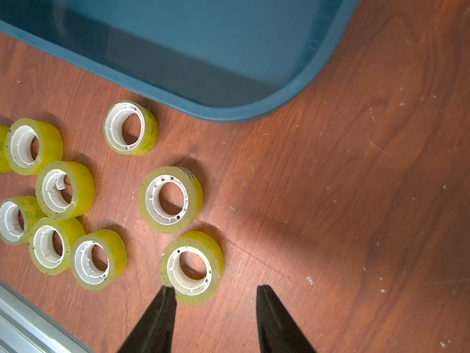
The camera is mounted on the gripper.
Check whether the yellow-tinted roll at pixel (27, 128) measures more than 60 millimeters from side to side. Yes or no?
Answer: no
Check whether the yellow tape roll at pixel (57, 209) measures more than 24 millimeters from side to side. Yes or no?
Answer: yes
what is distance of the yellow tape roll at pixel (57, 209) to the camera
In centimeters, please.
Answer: approx. 18.2 centimeters
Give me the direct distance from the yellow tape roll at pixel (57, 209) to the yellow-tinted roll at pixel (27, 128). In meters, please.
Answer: approx. 0.075 meters
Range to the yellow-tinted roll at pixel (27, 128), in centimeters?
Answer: approx. 18.7 centimeters
